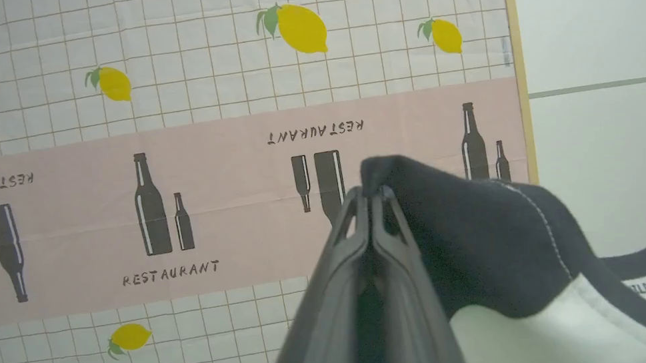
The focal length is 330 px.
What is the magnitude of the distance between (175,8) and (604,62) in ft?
3.173

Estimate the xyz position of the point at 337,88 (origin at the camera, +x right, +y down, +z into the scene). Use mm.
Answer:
(23, -168, 582)

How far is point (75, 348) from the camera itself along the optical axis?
24.76 inches

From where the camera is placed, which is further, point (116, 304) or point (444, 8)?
point (116, 304)

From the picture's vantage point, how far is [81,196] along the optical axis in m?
0.608

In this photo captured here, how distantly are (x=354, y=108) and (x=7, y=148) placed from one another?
616 mm

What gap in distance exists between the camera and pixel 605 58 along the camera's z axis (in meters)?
0.728

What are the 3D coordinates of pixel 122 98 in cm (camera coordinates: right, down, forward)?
(-35.0, -14.5, 59.4)

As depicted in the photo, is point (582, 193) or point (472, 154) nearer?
point (472, 154)

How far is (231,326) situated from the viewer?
0.617 metres

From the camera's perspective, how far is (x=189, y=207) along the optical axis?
60.5cm

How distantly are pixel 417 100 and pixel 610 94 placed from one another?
22.56 inches

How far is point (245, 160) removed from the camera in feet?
1.955

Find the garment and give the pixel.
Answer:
(598,358)

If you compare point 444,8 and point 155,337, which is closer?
point 444,8

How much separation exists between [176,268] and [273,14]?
485 millimetres

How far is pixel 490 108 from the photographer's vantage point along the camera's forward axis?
57.6 centimetres

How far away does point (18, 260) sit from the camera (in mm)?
619
